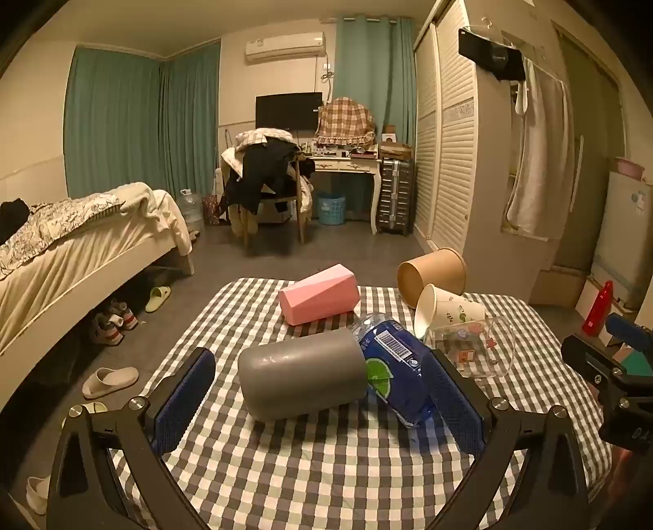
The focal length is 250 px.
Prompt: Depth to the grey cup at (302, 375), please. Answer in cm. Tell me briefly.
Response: From the lens, the grey cup at (302, 375) is about 18.5 cm away.

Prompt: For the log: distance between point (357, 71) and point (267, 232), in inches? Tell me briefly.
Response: Taking depth into account, point (357, 71) and point (267, 232) are 77.2 in apart.

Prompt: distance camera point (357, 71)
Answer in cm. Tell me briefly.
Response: The estimated depth of point (357, 71) from the camera is 191.8 cm.

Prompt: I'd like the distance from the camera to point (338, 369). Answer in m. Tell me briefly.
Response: In camera coordinates, point (338, 369) has a depth of 0.191 m.

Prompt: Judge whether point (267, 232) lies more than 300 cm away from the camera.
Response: No.

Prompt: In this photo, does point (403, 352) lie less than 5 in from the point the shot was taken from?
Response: No.

